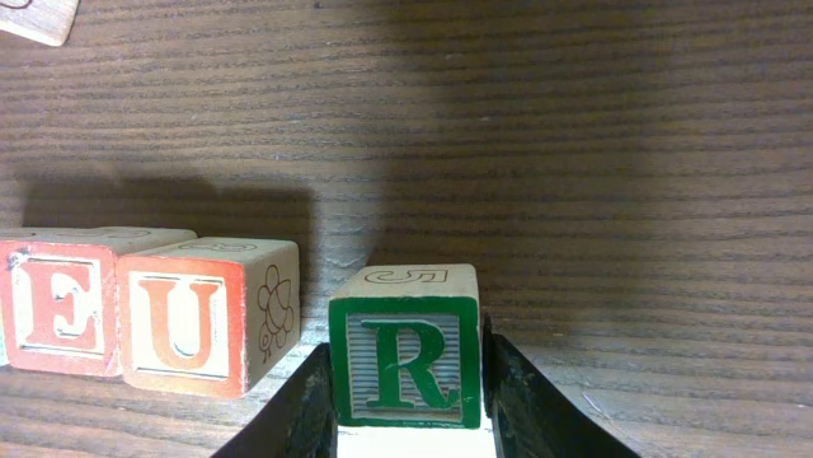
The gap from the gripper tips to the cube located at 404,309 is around 2.3 cm.
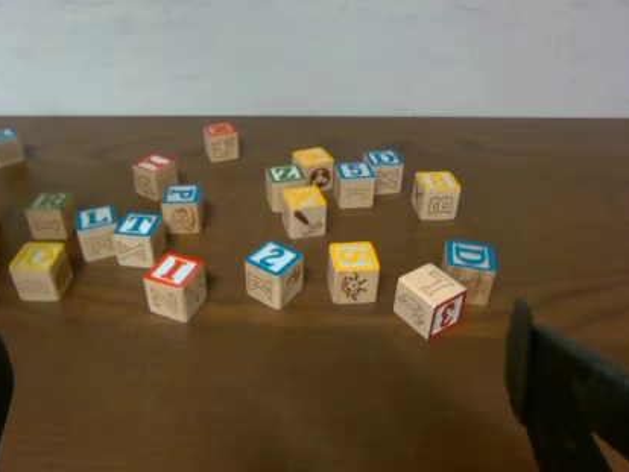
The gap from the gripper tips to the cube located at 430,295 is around 22.8 cm.
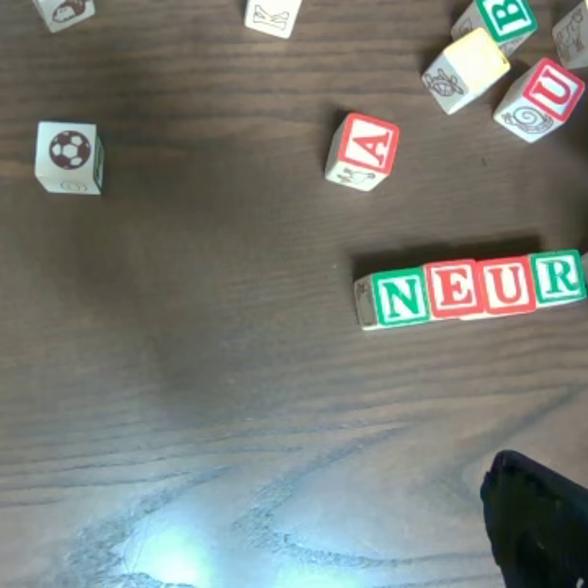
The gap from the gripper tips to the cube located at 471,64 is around 29.7 cm.
